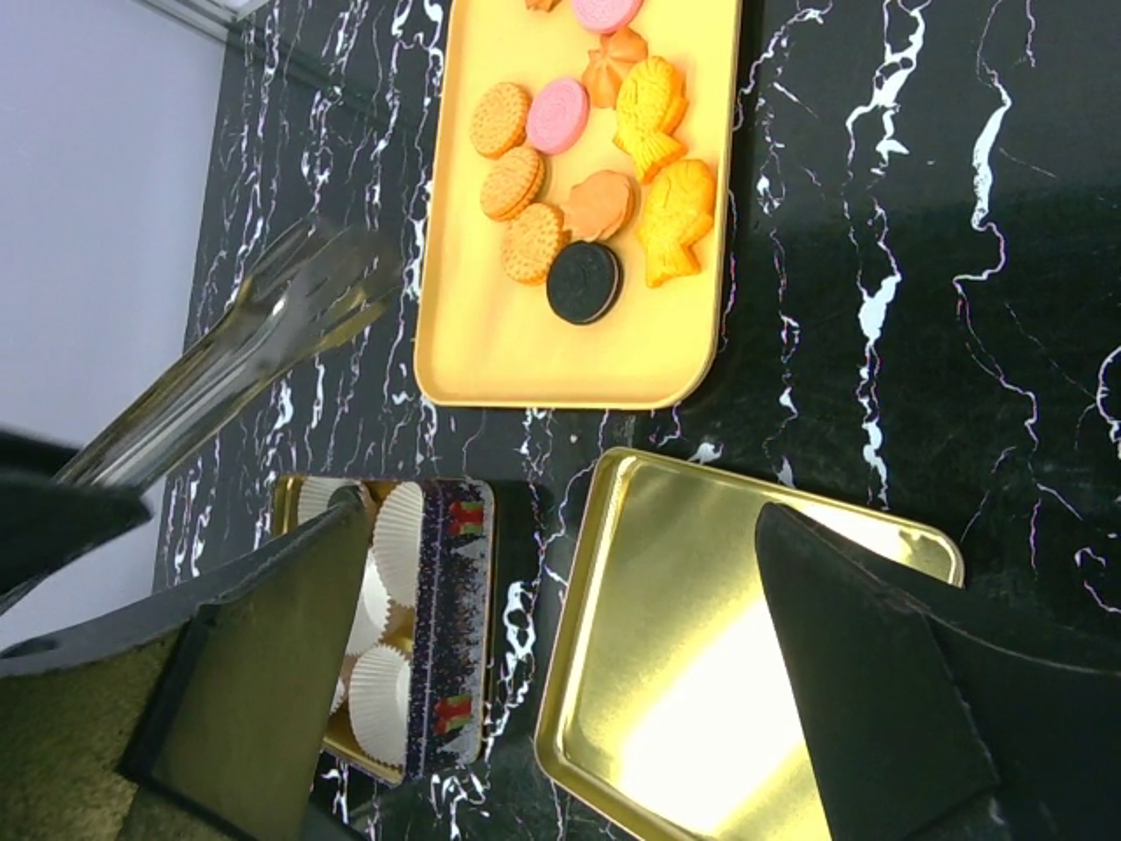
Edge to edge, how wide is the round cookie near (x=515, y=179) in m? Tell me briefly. Something like 0.049 metres.
